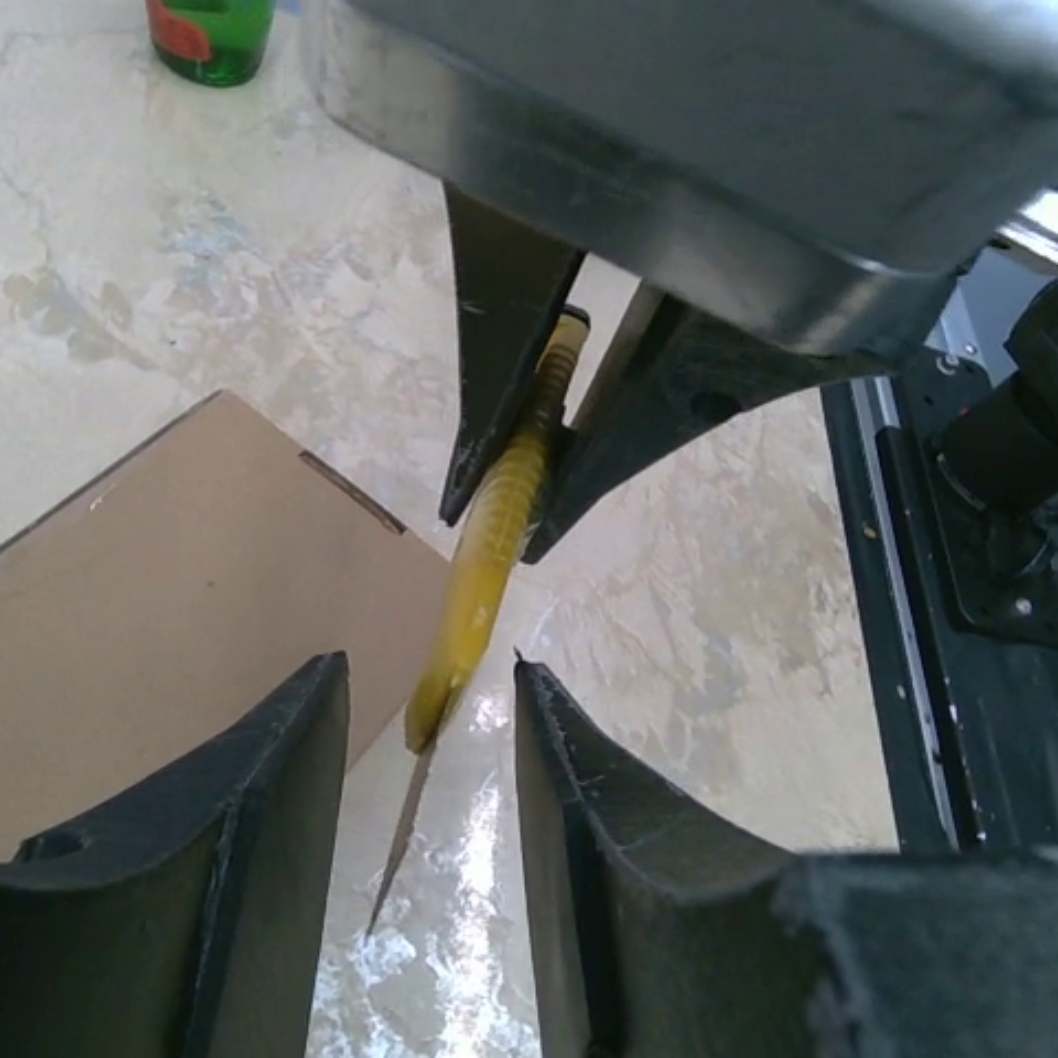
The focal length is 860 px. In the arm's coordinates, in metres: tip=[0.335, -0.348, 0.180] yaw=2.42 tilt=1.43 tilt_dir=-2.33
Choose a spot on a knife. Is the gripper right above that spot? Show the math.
Knife: at (490, 541)
Going straight down, the gripper lands at: (429, 677)
Error right in the image ≈ 0.008 m
Error up in the image ≈ 0.021 m
Image right, in the arm's axes = (cos(yaw), sin(yaw)) = (cos(2.42), sin(2.42)) = (-0.751, 0.661)
Image up, in the arm's axes = (-sin(yaw), cos(yaw)) = (-0.661, -0.751)
Move = error right × image right + error up × image up = 0.008 × (-0.751, 0.661) + 0.021 × (-0.661, -0.751) = (-0.020, -0.010) m
New position = tip + move = (0.335, -0.348) + (-0.020, -0.010) = (0.315, -0.358) m
Distance to move = √((-0.020)² + (-0.010)²) = 0.022 m
Lined up (within 0.02 m)? 0.022 ≥ 0.02, so no
